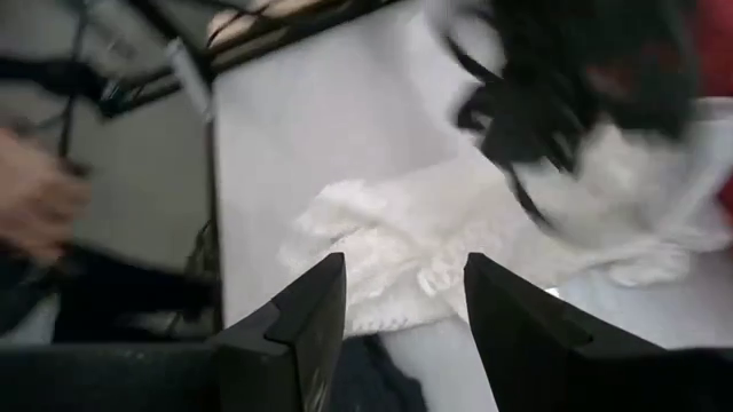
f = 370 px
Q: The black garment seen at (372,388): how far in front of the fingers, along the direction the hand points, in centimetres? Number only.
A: 22.9
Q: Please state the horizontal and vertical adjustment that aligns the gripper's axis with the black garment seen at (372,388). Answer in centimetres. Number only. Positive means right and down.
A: [-0.6, 28.8]
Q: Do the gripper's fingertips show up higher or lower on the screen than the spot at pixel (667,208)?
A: lower
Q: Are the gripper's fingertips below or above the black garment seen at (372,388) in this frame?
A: above
